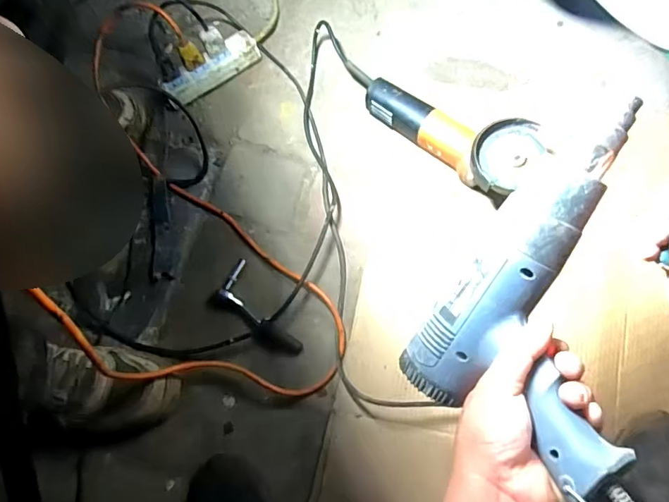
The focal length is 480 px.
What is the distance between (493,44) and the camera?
769 millimetres

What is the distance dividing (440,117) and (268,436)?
0.499 metres

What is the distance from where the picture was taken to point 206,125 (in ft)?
2.524

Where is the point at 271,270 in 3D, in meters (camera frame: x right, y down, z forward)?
(-0.089, 0.028, 0.697)

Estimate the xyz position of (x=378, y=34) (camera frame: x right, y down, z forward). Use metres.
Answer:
(0.074, -0.359, 0.794)

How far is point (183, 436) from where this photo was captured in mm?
642

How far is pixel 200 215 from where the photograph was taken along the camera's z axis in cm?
73.4

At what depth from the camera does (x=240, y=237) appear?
716mm

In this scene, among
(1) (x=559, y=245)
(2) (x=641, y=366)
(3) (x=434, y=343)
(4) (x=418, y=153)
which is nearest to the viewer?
(1) (x=559, y=245)

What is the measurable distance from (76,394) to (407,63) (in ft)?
2.192

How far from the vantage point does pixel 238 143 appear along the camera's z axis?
75.9 cm

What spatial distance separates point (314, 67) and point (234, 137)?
17.1cm

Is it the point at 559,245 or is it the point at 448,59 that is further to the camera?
the point at 448,59

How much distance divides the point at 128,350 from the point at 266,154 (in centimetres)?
34.2

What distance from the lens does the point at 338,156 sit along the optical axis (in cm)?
75.1

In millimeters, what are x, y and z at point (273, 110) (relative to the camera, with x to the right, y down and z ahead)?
(-94, -221, 763)

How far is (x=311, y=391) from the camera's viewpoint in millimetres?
647

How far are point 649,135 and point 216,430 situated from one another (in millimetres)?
771

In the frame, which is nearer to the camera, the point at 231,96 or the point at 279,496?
the point at 279,496

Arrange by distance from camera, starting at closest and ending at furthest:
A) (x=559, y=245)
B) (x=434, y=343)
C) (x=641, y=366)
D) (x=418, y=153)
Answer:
(x=559, y=245) < (x=434, y=343) < (x=641, y=366) < (x=418, y=153)

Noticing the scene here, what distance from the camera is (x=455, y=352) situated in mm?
380

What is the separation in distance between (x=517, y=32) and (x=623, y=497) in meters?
0.715

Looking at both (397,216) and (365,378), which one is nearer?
(365,378)
